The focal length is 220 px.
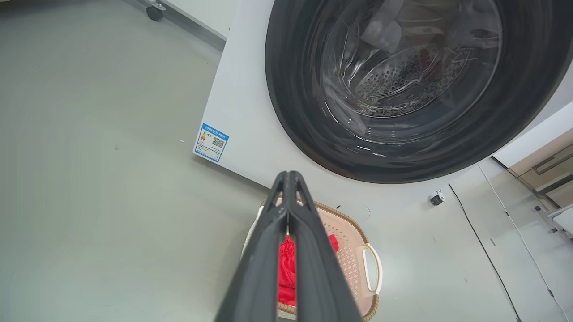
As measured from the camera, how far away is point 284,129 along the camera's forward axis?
1.550 feet

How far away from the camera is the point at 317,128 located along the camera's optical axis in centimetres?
45.0

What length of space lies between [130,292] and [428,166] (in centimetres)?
63.9

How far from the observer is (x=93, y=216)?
41.7cm

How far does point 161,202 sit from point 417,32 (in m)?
0.622

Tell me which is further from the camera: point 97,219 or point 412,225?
point 412,225

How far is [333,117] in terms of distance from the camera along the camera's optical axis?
0.447 meters

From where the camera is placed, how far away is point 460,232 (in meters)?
1.317

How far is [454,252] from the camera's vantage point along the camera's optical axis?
3.701 ft

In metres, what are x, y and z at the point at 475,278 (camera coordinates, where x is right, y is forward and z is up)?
(0.981, 1.084, -0.557)

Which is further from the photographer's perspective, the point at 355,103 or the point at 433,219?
the point at 433,219

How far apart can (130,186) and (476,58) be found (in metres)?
0.737

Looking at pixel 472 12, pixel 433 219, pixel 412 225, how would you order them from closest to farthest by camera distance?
pixel 472 12
pixel 412 225
pixel 433 219

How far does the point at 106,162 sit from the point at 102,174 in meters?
0.034

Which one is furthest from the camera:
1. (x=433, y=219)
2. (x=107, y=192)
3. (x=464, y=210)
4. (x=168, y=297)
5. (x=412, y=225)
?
(x=464, y=210)

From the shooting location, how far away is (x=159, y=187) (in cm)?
52.5

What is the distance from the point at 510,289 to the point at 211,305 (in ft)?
5.716

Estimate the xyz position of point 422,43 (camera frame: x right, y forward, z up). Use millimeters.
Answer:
(238, 371, 227)

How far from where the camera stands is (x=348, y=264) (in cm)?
54.3

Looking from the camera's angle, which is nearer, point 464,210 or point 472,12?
point 472,12

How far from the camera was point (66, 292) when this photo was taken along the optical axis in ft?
1.080

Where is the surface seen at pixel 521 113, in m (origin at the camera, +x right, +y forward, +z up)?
(0.411, 0.358, 0.102)

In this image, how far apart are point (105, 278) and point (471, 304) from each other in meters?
1.346
